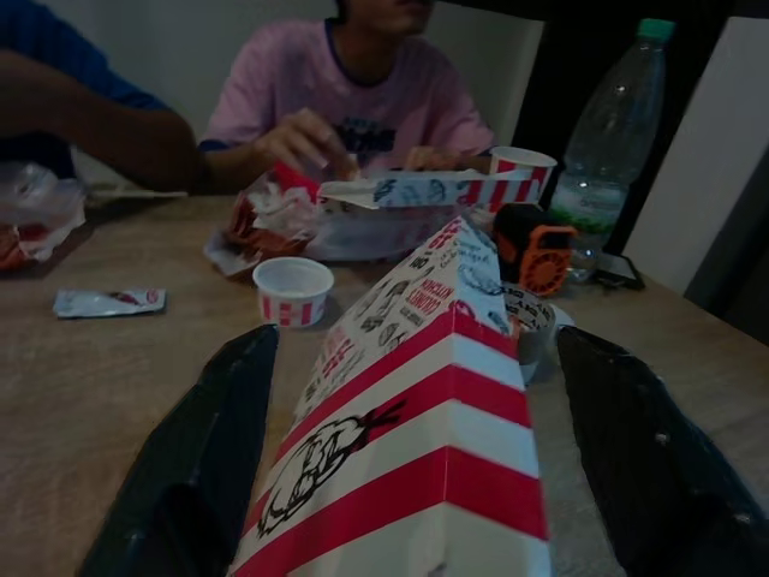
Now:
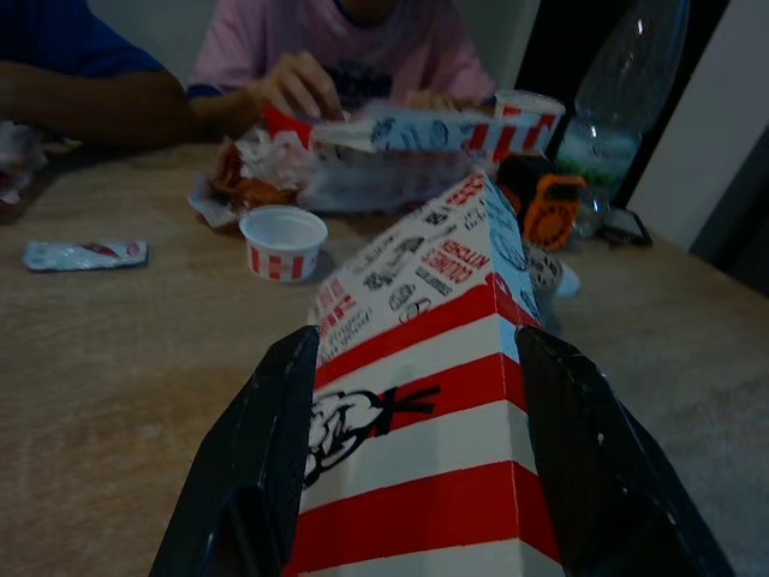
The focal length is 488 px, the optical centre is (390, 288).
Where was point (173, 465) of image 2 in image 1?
hidden
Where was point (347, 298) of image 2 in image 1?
[347, 341]
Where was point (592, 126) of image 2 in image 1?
[582, 179]
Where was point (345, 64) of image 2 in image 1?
[350, 121]
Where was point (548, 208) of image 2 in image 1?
[542, 256]
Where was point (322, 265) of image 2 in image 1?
[329, 311]
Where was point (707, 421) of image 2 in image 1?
hidden
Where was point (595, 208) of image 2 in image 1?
[588, 254]
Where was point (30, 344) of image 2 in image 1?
[59, 387]
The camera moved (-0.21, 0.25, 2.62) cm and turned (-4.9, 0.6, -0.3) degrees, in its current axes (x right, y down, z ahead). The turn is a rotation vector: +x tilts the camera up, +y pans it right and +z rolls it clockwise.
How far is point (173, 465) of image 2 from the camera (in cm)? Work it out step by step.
In image 1: hidden, so can't triangulate
Depth ≈ 25.1 cm
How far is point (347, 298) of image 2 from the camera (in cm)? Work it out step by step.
In image 1: (347, 341)
Lens distortion: small
Corrected for the turn = (347, 341) rotated by (4.9, -0.6, 0.3) degrees = (342, 299)
Disparity in x = 342 − 347 = -5 px, too small to triangulate
Depth ≈ 24.5 cm
